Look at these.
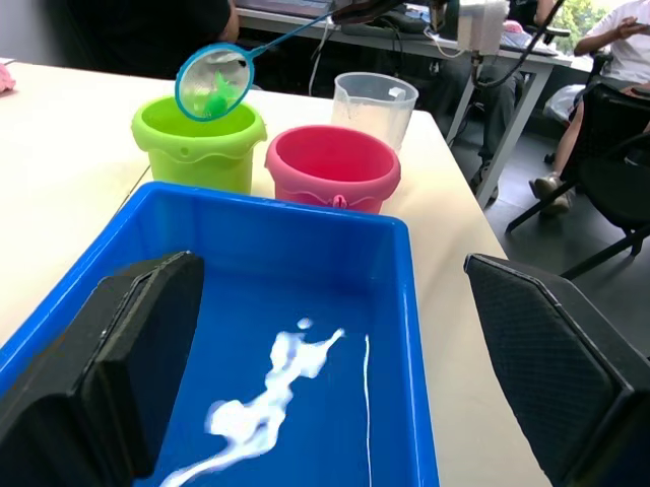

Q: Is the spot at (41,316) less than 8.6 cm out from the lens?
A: no
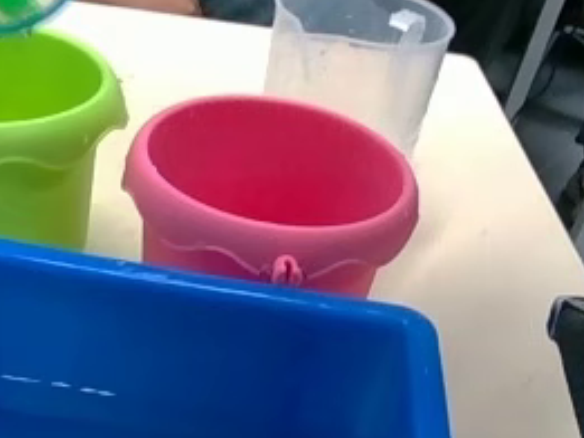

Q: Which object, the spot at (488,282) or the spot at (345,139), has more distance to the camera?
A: the spot at (488,282)
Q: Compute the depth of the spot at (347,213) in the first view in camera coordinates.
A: about 26.9 cm
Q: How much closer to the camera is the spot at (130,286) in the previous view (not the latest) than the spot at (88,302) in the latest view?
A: 20.2 cm
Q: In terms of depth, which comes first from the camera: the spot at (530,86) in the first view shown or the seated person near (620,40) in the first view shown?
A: the spot at (530,86) in the first view shown
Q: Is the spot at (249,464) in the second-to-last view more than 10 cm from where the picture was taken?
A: yes
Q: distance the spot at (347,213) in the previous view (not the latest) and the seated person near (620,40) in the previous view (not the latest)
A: about 201.4 cm
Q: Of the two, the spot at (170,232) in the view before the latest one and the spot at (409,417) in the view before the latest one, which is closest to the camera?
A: the spot at (409,417) in the view before the latest one
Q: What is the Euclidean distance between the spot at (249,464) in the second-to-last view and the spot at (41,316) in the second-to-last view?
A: about 12.0 cm
